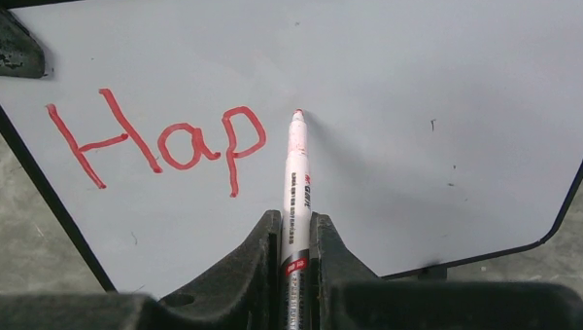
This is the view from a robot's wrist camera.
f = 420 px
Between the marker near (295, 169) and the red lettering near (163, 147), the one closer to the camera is the marker.
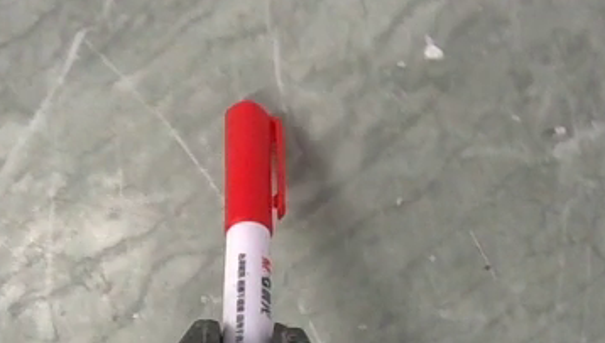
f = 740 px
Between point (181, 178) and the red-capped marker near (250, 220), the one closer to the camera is the red-capped marker near (250, 220).
